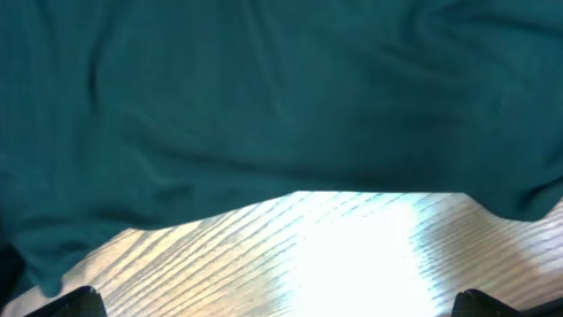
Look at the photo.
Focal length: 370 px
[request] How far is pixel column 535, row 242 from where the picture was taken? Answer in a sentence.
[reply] It's about 283 millimetres away.
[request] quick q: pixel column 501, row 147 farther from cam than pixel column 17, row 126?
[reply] No
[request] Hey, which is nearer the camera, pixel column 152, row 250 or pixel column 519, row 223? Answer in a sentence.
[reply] It looks like pixel column 519, row 223 is nearer.
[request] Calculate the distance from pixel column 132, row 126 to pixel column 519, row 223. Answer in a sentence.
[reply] The distance is about 317 millimetres.
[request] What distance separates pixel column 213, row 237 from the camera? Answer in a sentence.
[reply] The depth is 323 millimetres.
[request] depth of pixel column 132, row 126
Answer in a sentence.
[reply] It's 311 millimetres away.
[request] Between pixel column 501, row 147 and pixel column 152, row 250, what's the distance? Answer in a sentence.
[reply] It's about 300 millimetres.
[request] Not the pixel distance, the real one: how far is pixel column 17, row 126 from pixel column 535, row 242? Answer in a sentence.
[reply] I'd say 440 millimetres.
